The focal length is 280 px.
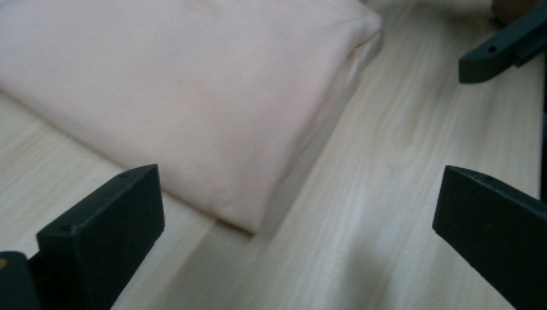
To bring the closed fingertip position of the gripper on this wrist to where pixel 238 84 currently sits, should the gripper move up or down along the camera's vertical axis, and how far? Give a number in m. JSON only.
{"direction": "up", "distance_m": 0.047}

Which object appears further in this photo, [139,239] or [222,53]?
[222,53]

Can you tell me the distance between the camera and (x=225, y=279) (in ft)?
0.351

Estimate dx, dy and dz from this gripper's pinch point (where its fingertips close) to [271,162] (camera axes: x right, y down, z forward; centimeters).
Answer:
(-1.1, -0.4, 2.2)

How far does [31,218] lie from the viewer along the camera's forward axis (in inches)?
4.38

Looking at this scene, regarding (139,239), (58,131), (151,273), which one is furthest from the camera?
(58,131)

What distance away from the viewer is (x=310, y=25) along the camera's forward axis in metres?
0.192

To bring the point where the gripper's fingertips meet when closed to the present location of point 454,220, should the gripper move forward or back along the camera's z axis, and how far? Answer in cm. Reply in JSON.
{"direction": "back", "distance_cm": 4.0}

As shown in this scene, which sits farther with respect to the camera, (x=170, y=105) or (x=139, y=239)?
(x=170, y=105)

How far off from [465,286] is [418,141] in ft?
0.233

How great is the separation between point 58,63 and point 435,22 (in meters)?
0.250

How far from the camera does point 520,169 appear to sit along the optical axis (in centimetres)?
14.6

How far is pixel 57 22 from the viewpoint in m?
0.170

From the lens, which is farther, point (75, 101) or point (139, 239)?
point (75, 101)

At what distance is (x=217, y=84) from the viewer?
6.17 inches

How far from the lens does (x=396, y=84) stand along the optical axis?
0.560 ft

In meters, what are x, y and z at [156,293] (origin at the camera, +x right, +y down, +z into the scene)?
(-0.043, 0.051, 0.102)

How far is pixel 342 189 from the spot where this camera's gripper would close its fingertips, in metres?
0.030

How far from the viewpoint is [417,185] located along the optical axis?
13.6 centimetres

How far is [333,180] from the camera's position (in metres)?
0.133

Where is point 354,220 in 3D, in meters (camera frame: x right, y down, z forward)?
(0.036, 0.029, 0.124)

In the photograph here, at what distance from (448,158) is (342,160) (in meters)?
0.058

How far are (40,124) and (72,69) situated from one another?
0.037 metres

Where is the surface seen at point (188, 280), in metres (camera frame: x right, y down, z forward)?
(-0.032, 0.047, 0.105)

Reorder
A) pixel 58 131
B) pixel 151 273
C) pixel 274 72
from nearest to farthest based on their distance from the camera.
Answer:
pixel 151 273 < pixel 58 131 < pixel 274 72

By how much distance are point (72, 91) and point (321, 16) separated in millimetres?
163

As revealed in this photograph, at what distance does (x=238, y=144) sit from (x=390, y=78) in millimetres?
105
